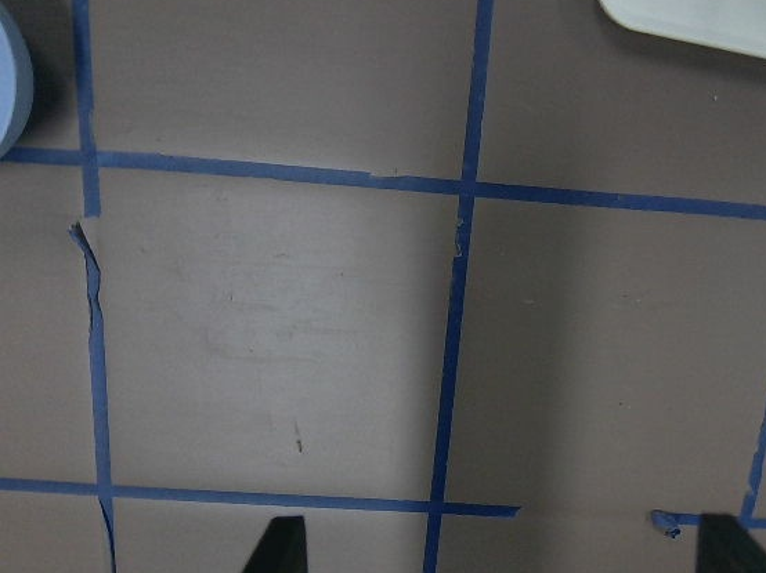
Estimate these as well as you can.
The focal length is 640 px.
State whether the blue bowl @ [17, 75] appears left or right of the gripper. Left
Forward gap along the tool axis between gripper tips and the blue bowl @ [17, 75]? 21.0 centimetres
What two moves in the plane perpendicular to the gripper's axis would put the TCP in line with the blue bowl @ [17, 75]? Left 25.1 centimetres and up 16.2 centimetres
